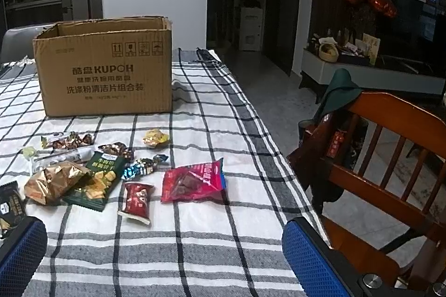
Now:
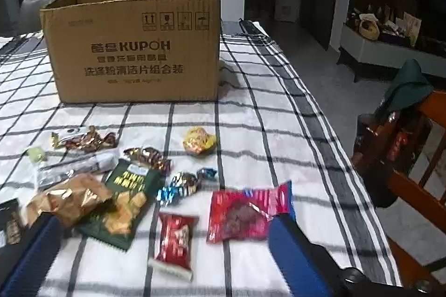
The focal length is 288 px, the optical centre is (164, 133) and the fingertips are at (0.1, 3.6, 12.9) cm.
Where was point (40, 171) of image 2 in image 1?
[34, 161]
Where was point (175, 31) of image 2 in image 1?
[136, 57]
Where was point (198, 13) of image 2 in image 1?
[154, 42]
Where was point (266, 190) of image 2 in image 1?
[203, 164]
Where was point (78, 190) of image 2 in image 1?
[66, 166]
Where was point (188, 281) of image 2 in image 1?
[147, 227]
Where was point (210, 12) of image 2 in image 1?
[163, 41]
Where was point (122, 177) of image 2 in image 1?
[97, 162]
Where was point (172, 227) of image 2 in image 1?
[134, 190]
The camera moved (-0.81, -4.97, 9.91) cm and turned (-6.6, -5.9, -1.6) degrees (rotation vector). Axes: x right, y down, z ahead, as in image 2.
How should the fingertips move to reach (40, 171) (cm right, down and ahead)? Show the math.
In image 1: (34, 161)
Lens distortion: large, but it has little effect on this depth
Corrected for the turn = (34, 161) rotated by (6.6, 5.9, 1.6) degrees = (68, 124)
Shift in y = 124 − 171 = -47 px
Pixels from centre = 124 − 133 = -9 px
Depth = (focal length × move down − pixels from centre × move ahead) / shift = (288 × (-4.97) − (-9) × 9.91) / (-47) = (-1431.36 − (-89.19)) / (-47) = -1342.17 / (-47) = 28.6 cm
Right of the camera ≈ -13.3 cm
Down from the camera ≈ 4.0 cm
Offset = (right, down, depth) − fingertips = (-13.3, 4.0, 28.6) − (0.1, 3.6, 12.9) = (-13.4, 0.4, 15.7) cm
Between the fingers? no
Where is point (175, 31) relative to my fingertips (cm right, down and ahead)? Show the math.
In image 1: (136, 57)
Lens distortion: too large to triangulate
Depth ≈ 33.8 cm
Right of the camera ≈ 1.3 cm
Down from the camera ≈ -12.5 cm
Offset = (right, down, depth) − fingertips = (1.3, -12.5, 33.8) − (0.1, 3.6, 12.9) = (1.2, -16.1, 20.9) cm
Between the fingers? no
